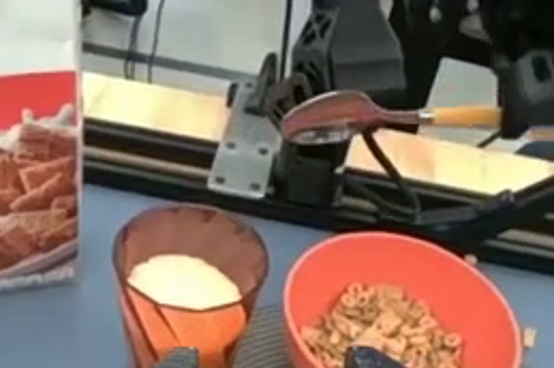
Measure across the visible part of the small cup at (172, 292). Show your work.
Actual size ~ 8.2 cm
Endpoints: (116, 271), (247, 320)
Size in the image = sqrt((247 - 116)**2 + (320 - 271)**2) = 140 px
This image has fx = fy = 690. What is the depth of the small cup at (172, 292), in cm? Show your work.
Depth = focal length * actual size / size in the image = 690 * 8.2 / 140 = 40.4 cm
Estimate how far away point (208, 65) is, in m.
2.302
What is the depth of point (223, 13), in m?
2.564
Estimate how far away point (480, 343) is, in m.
0.451
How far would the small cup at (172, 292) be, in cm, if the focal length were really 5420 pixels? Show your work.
Depth = focal length * actual size / size in the image = 5420 * 8.2 / 140 = 317.5 cm
